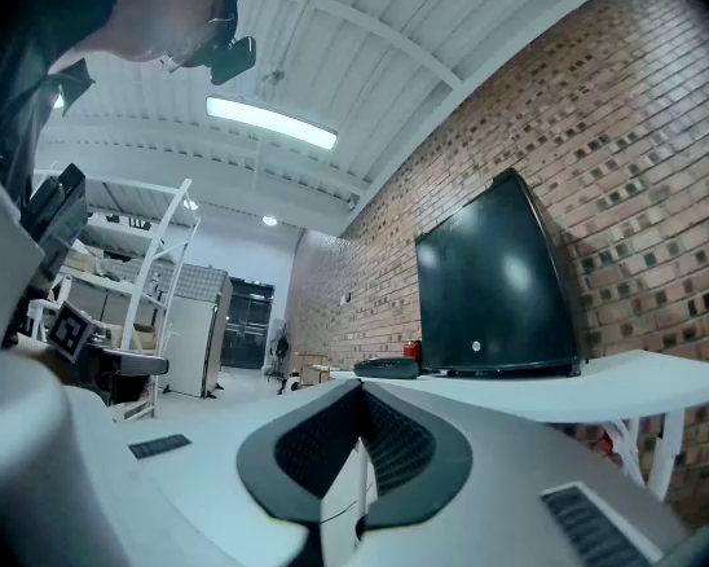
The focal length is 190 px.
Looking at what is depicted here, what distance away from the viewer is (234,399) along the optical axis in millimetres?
2323

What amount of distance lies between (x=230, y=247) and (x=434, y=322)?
652.9 centimetres

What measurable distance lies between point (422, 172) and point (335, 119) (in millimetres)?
1106

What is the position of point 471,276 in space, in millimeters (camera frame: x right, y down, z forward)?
(295, -18, 446)

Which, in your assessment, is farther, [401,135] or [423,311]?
[401,135]

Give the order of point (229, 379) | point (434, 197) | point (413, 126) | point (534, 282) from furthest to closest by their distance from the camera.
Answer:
1. point (229, 379)
2. point (413, 126)
3. point (434, 197)
4. point (534, 282)

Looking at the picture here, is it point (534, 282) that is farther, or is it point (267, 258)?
point (267, 258)

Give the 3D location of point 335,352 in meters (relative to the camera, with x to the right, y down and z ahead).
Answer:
(-0.213, 0.770, 2.107)

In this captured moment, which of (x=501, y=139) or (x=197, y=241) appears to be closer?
(x=501, y=139)

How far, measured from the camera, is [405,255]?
1352mm

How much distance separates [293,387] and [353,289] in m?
1.818

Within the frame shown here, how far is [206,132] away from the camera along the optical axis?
60.93 inches

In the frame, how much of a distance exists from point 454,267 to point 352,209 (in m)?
2.273

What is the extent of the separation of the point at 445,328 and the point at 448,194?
37.04 inches

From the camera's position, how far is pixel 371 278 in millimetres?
1717

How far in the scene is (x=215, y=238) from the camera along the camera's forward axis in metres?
5.301

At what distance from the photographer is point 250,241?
19.001ft

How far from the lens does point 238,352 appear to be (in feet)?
18.213

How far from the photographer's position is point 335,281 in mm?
2538

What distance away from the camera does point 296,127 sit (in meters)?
1.372

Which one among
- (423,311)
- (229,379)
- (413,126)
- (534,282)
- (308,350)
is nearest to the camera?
(534,282)

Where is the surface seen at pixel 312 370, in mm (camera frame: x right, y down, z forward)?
(-469, 961, 2035)

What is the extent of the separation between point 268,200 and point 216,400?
2683 millimetres
